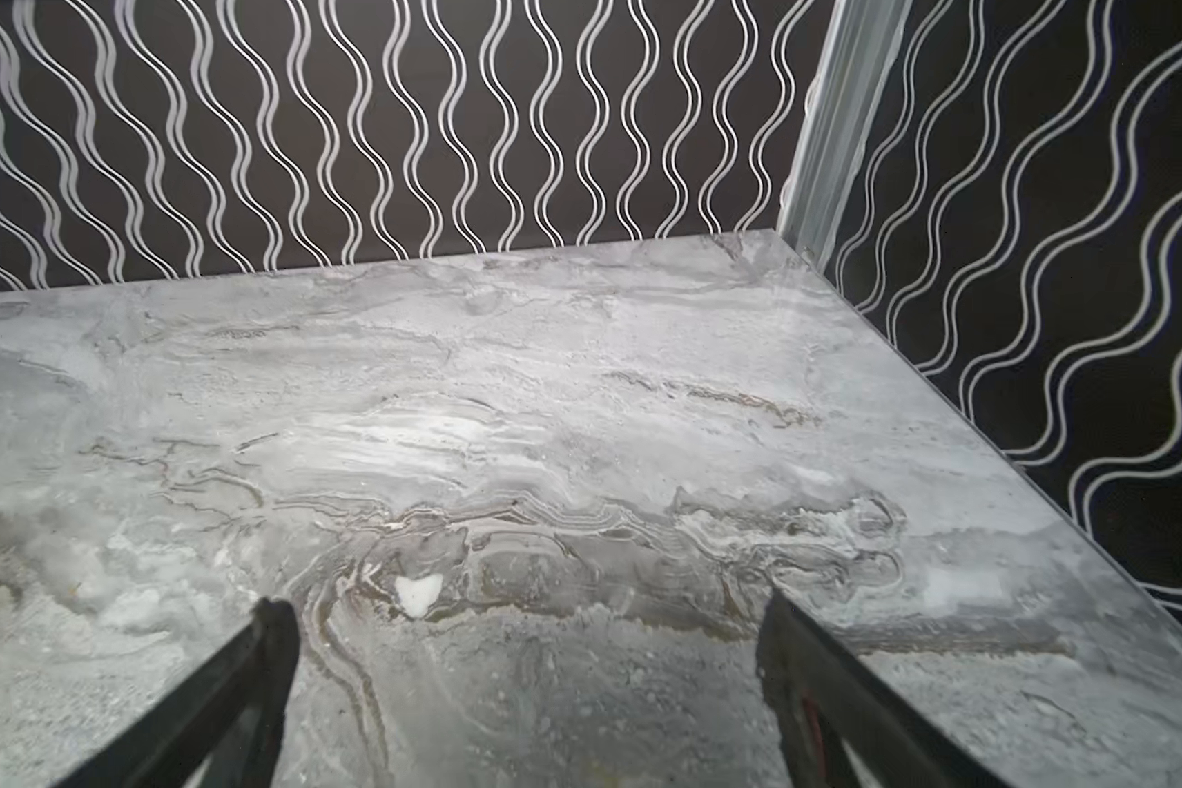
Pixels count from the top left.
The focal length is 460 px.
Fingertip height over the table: 4 inches
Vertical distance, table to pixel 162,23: 7 inches
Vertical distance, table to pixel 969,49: 6 inches
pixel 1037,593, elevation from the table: 0 inches
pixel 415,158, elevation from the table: 3 inches
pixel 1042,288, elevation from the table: 2 inches
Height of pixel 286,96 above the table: 5 inches
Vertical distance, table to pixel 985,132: 4 inches
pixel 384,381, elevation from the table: 0 inches
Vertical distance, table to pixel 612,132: 3 inches
